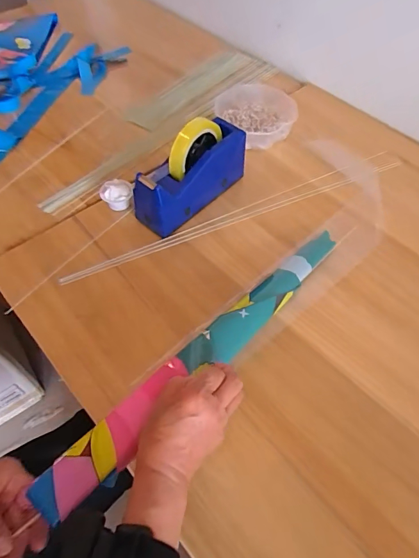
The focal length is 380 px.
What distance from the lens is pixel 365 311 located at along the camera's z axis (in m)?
0.55

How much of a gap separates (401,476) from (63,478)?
14.27 inches

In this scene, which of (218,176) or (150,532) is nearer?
(150,532)

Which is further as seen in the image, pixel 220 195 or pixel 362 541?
pixel 220 195

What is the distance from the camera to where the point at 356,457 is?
442 millimetres

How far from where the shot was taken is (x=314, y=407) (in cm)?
47.2

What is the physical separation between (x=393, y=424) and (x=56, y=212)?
59.5cm

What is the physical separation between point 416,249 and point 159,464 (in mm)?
517

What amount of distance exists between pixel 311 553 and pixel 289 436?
0.11m

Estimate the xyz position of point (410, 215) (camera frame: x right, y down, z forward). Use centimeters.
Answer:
(34.1, -10.8, 65.1)

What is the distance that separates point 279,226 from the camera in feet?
2.06

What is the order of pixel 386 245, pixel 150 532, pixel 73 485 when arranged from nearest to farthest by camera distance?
pixel 150 532, pixel 73 485, pixel 386 245

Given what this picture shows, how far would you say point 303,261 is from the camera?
55.9 centimetres

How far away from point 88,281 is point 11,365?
0.41 metres

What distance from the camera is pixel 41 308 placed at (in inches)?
21.45

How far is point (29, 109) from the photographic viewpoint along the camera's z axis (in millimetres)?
825

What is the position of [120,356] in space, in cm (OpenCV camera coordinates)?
(-11.7, 10.2, 50.6)

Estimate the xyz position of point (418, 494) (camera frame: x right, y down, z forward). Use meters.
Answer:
(0.231, 0.238, 0.423)

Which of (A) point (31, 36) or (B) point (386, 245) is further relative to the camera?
(A) point (31, 36)

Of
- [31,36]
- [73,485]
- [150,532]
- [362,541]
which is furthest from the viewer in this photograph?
[31,36]

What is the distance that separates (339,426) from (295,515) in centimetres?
11.4

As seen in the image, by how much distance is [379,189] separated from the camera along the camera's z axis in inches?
27.14

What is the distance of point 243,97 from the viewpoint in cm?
82.1
